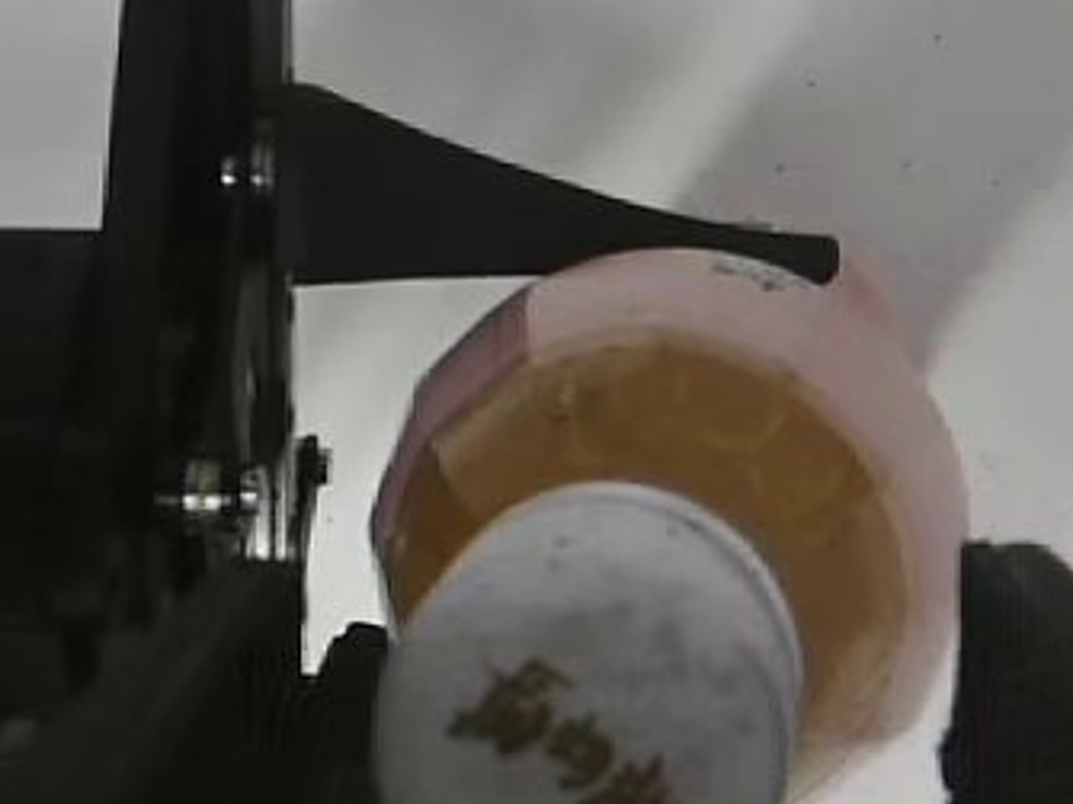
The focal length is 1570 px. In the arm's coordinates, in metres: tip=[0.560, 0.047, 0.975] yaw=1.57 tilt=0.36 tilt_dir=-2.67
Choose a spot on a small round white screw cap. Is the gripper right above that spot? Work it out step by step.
Small round white screw cap: pixel (587, 715)
Where the gripper would land: (633, 665)
Gap right in the picture ≈ 0.000 m
Gap up in the picture ≈ 0.002 m
Picture right, in the arm's axes = (cos(yaw), sin(yaw)) = (cos(1.57), sin(1.57)) = (0.001, 1.000)
Picture up, in the arm's axes = (-sin(yaw), cos(yaw)) = (-1.000, 0.001)
Move = gap right * picture right + gap up * picture up = 0.000 * (0.001, 1.000) + 0.002 * (-1.000, 0.001) = (-0.002, 0.000) m
Target = tip + move = (0.560, 0.047) + (-0.002, 0.000) = (0.558, 0.047) m
Length of the move = sqrt((-0.002)^2 + 0.000^2) = 0.002 m
Lined up (within 0.02 m)? 0.002 < 0.02, so yes
